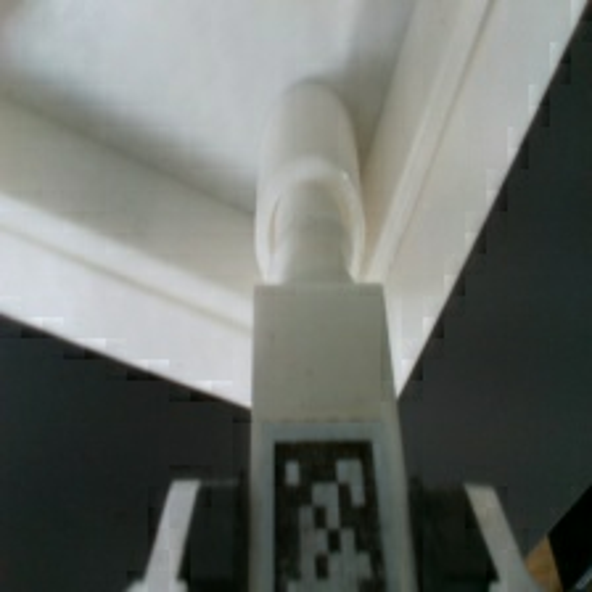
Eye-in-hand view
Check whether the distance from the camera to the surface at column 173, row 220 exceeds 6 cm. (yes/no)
yes

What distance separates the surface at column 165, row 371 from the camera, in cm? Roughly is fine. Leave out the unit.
14

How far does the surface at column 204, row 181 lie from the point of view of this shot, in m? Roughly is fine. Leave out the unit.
0.14

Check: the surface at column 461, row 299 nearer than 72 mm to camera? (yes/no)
no

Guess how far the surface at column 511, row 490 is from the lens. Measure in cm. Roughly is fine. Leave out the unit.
22

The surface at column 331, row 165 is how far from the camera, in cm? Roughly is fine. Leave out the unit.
10

